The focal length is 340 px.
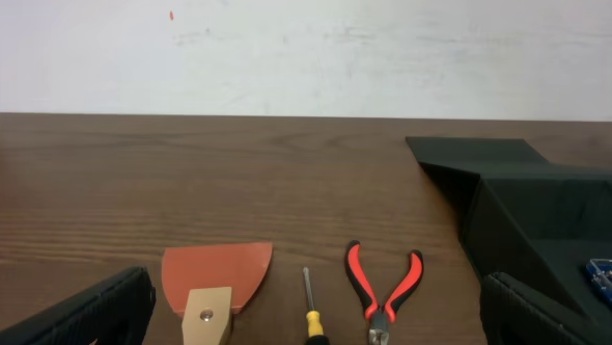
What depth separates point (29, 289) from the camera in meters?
0.30

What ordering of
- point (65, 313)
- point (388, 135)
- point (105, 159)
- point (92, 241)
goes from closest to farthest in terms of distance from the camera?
point (65, 313) < point (92, 241) < point (105, 159) < point (388, 135)

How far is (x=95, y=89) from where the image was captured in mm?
644

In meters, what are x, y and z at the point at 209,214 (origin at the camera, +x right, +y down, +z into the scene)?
(-0.110, 0.048, 0.388)

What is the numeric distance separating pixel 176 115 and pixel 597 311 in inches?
25.70

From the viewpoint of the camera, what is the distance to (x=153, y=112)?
2.180ft

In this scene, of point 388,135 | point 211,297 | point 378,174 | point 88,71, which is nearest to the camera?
point 211,297

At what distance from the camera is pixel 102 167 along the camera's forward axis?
47.6cm

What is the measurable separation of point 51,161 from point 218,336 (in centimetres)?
40.9

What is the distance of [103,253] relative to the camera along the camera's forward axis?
33.5 cm

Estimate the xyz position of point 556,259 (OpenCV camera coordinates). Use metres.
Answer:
(0.249, 0.086, 0.323)

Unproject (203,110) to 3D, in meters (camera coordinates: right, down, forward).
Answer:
(-0.198, -0.120, 0.660)

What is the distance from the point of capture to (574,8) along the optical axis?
0.56 metres

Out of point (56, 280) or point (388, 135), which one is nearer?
point (56, 280)

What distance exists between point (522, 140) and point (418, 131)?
0.558ft

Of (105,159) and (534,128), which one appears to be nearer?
(105,159)

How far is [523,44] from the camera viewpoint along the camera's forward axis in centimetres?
59.0

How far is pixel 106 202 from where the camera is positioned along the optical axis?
16.03 inches

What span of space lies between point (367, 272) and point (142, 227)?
0.24m

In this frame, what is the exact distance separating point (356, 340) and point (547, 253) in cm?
22.3

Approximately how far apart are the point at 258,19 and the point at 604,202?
0.55 meters

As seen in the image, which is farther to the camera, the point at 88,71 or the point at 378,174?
the point at 88,71

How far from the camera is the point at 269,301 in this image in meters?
0.29
